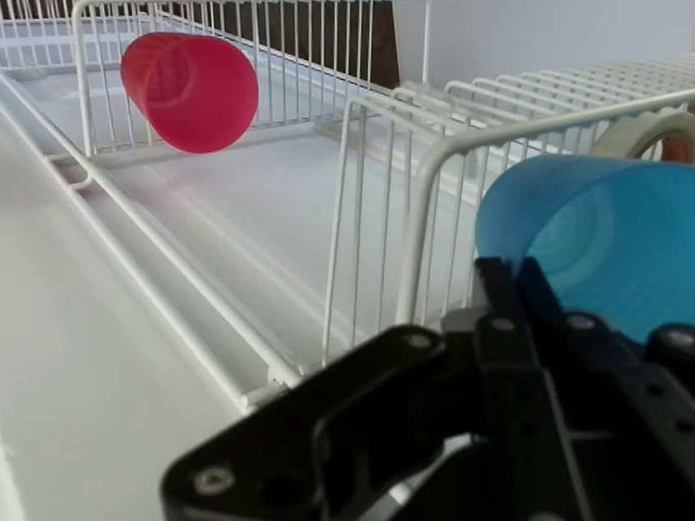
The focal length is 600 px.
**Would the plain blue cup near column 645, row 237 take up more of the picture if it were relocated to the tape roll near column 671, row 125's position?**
No

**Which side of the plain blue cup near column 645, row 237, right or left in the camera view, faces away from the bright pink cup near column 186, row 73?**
Right

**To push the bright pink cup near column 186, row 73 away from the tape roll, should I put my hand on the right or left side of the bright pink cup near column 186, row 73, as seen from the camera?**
Right

